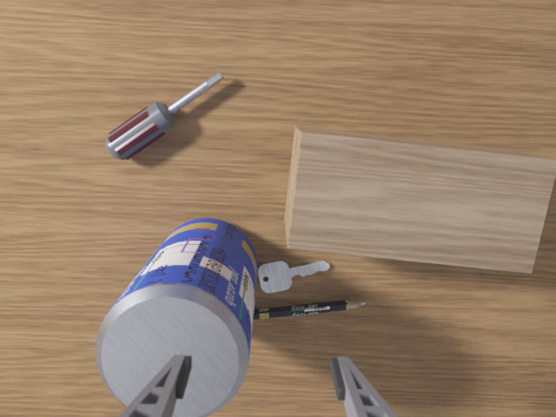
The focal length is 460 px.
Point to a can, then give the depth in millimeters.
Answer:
[184,317], 190 millimeters

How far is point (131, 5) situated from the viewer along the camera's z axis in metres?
0.276

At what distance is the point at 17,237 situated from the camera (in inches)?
12.11

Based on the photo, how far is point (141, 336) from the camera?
7.54 inches

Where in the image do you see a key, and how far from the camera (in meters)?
(285,273), 0.312 meters

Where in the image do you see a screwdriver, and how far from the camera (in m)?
[151, 123], 0.274 m

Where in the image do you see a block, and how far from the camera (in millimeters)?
[416,200], 238 millimeters

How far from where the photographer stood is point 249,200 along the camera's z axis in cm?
30.4

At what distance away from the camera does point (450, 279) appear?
0.318 m

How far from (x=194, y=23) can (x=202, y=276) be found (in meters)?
0.161

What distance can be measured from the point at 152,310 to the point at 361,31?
204 mm

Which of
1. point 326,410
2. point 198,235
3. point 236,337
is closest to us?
point 236,337

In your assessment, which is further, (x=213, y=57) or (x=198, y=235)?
(x=213, y=57)

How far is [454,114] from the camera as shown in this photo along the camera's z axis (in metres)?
0.293

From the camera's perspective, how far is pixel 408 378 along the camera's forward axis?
33.5 centimetres

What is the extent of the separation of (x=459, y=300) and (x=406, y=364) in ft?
0.197

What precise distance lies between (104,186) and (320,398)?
0.214 meters

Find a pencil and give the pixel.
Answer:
(305,309)

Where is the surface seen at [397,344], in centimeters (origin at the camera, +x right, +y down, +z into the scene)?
(8.5, 9.7, 32.8)

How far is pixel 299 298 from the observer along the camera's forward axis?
1.049 ft

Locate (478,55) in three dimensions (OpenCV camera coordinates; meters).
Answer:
(0.124, -0.094, 0.285)
